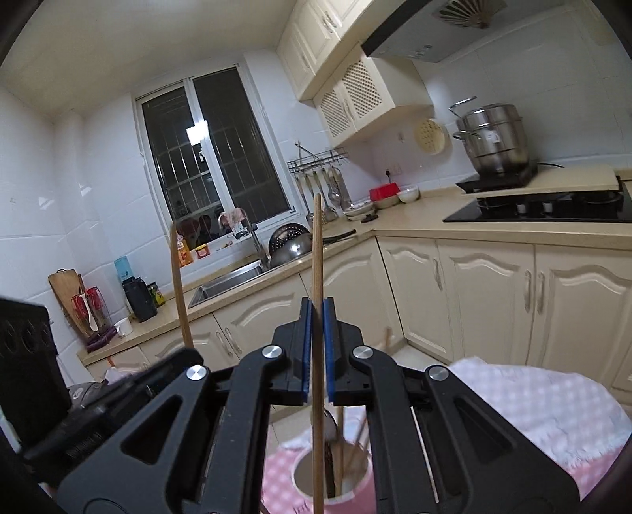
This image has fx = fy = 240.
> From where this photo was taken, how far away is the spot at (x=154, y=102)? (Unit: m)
1.31 m.
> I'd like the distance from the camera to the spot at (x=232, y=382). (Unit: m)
Roughly 0.06 m.
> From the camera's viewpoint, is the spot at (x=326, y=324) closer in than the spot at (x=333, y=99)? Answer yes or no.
yes
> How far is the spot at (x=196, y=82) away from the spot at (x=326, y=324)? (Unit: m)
2.06 m
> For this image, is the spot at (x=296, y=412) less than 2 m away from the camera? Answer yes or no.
yes
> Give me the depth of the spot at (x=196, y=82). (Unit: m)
1.41 m, roughly.
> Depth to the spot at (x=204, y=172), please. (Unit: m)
1.51 m.
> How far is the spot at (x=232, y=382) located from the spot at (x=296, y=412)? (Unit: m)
~1.39 m
